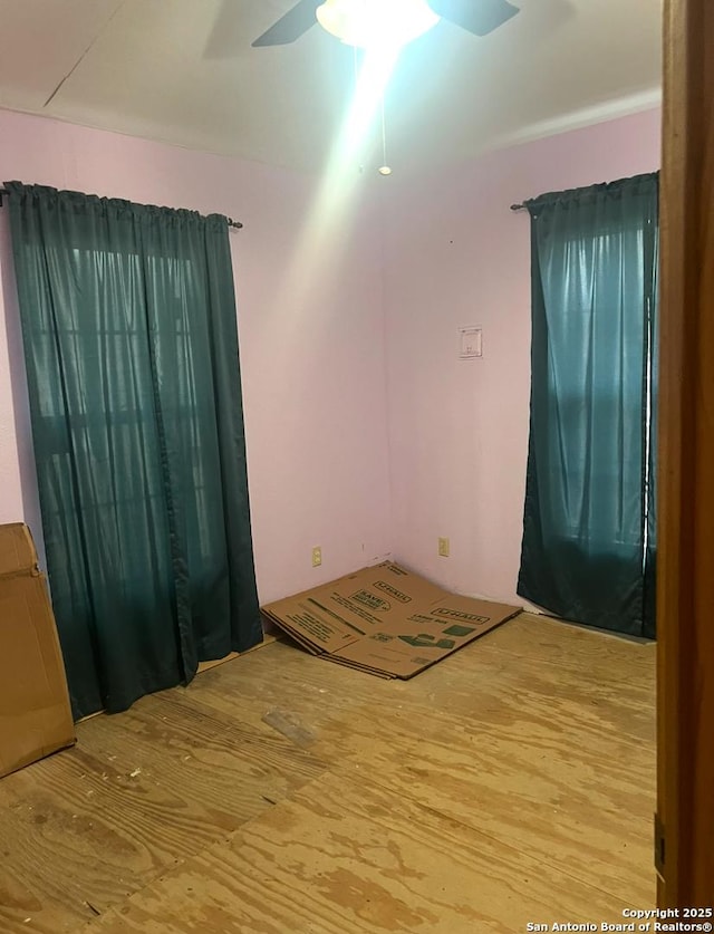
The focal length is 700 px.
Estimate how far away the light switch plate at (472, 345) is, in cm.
384.4
